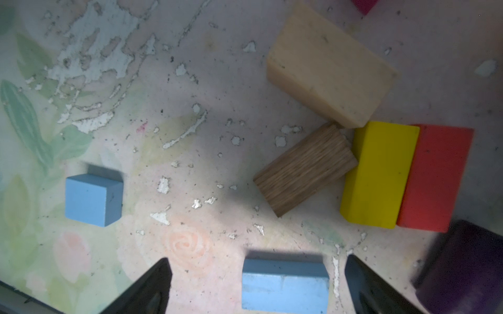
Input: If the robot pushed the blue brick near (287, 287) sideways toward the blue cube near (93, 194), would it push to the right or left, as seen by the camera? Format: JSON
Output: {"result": "left"}
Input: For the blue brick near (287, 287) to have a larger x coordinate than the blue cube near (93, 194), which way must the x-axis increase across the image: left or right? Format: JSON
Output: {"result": "right"}
